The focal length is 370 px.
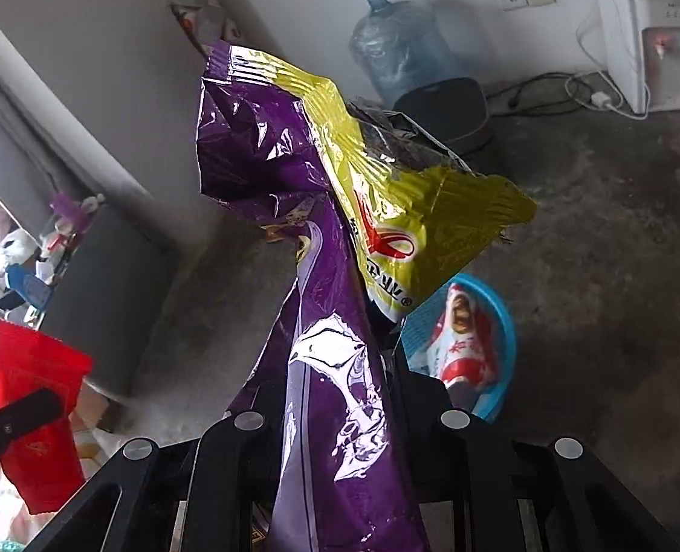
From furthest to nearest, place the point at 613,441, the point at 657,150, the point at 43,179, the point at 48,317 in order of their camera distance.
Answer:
the point at 43,179 > the point at 48,317 > the point at 657,150 > the point at 613,441

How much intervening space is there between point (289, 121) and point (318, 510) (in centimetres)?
10.5

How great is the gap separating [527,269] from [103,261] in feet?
4.199

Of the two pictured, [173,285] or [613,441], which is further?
[173,285]

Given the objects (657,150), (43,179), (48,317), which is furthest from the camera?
(43,179)

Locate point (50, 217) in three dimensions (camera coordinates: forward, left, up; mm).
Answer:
(1176, 1200, 226)

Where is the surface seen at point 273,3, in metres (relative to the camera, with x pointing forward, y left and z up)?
(1.038, 0.247, 0.956)

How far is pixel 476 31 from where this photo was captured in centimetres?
94.0

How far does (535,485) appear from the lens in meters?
0.063

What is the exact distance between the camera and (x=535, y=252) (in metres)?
0.696

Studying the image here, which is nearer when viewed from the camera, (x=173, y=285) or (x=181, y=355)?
(x=181, y=355)

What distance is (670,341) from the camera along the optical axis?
45.1cm

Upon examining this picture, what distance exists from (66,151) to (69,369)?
57.50 inches

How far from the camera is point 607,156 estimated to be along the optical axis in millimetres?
712

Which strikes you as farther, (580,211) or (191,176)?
(191,176)

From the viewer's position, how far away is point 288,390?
0.084 meters

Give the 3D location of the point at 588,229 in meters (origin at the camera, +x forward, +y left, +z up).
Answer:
(0.652, -0.522, 0.093)

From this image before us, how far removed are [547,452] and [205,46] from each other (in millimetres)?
1440

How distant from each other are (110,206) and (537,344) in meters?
1.368

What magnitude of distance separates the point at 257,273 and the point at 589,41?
1300 mm

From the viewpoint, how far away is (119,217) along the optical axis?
1188 mm

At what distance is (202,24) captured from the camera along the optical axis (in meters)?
1.007

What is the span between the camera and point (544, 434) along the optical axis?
0.506 m
